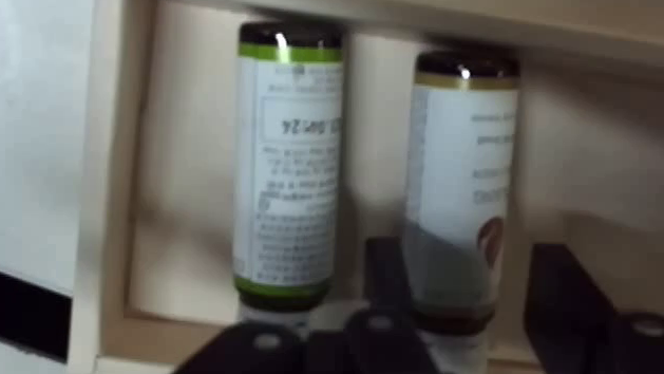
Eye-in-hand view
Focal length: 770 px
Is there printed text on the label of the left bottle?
Yes, the label of the left bottle carries printed text.
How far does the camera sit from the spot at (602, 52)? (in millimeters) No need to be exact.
~179 millimetres.
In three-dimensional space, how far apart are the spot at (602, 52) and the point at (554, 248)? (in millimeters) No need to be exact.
~50 millimetres.
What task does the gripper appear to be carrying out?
The gripper appears to be picking up or placing a small bottle in a pale tray or box.
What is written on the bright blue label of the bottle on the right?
The label of the bottle on the right is white rather than bright blue, and its text is too blurred to read reliably.
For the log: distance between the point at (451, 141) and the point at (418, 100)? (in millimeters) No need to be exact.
~12 millimetres.
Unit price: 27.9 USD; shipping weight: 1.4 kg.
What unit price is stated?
27.9 USD
